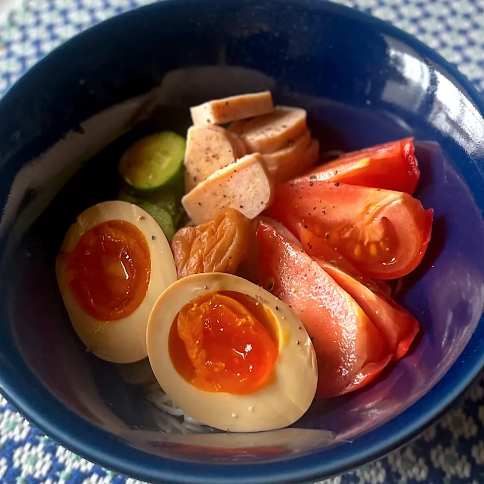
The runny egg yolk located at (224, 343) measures 32 millimeters across.
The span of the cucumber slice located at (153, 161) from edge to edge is 25 millimeters.
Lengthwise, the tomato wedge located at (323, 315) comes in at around 57 millimeters.
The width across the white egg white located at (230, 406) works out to 41 millimeters.
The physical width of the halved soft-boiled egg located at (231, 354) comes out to 42 millimeters.
